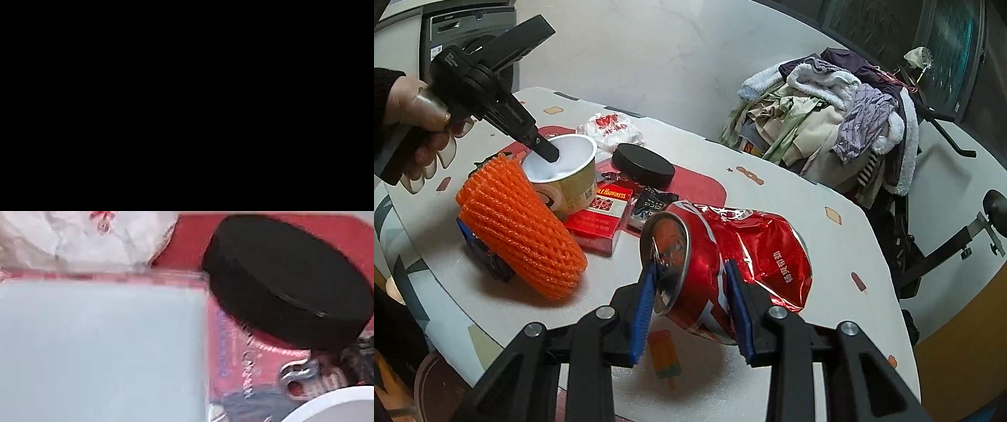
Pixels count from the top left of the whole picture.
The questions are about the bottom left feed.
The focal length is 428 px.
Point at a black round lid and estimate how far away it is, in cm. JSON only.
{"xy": [289, 287], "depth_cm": 18.9}
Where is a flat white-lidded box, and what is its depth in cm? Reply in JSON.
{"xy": [84, 384], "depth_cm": 16.9}
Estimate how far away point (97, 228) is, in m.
0.18
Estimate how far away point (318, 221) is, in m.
0.28
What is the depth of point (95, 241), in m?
0.18
